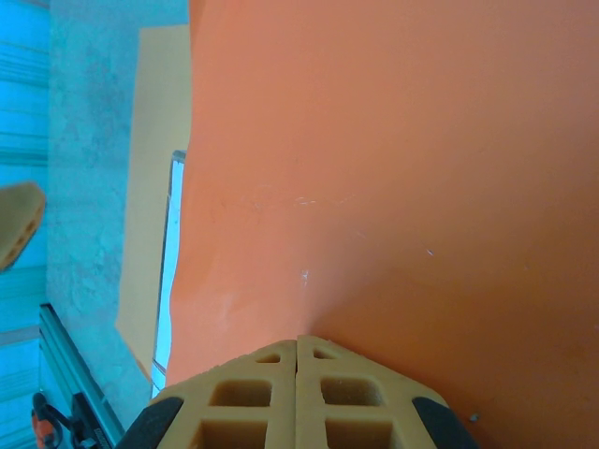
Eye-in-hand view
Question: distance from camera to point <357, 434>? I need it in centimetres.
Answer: It's roughly 6.0 centimetres from the lens.

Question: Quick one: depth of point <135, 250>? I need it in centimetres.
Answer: That's 32.9 centimetres.

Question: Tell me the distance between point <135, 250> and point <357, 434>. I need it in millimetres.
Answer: It's about 310 millimetres.

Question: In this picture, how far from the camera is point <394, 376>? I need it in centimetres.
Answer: Its depth is about 7.1 centimetres.

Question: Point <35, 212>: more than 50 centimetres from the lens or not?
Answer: no

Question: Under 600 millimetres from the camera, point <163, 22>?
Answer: yes

